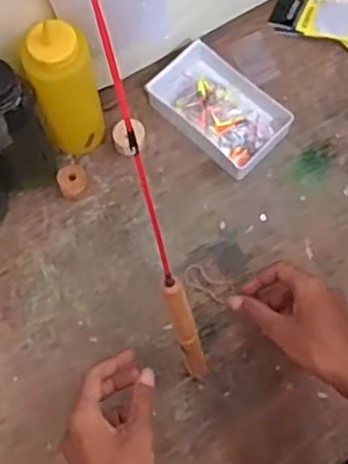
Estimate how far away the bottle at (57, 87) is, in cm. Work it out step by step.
Endpoints: (40, 22), (94, 150)
Actual span ≈ 13.4 cm
Span in pixels = √((94 − 40)² + (150 − 22)²) = 139 px
Focal length ≈ 700 px
Distance = focal length × actual span ÷ span in pixels = 700 × 13.4 ÷ 139 = 67.5 cm
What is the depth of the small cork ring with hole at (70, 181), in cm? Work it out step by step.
Endpoints: (72, 162), (72, 200)
Actual span ≈ 3.9 cm
Span in pixels = 200 − 162 = 38 px
Distance = focal length × actual span ÷ span in pixels = 700 × 3.9 ÷ 38 = 71.8 cm
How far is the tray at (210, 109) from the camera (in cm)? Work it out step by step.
Endpoints: (168, 64), (269, 153)
Actual span ≈ 14.4 cm
Span in pixels = √((269 − 168)² + (153 − 64)²) = 135 px
Distance = focal length × actual span ÷ span in pixels = 700 × 14.4 ÷ 135 = 74.7 cm
